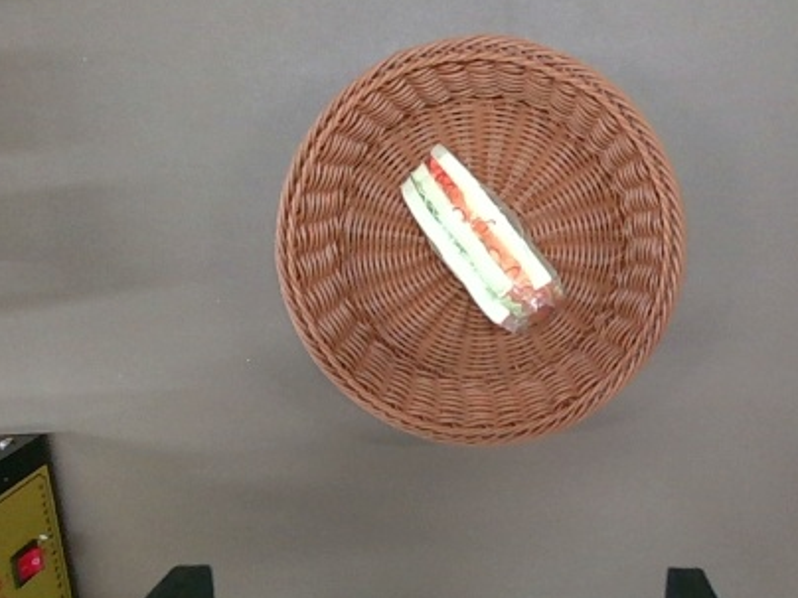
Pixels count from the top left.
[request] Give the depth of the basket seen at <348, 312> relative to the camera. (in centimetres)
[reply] Somewhere near 59.3 centimetres.
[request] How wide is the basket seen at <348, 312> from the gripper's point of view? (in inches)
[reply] 11.5 inches
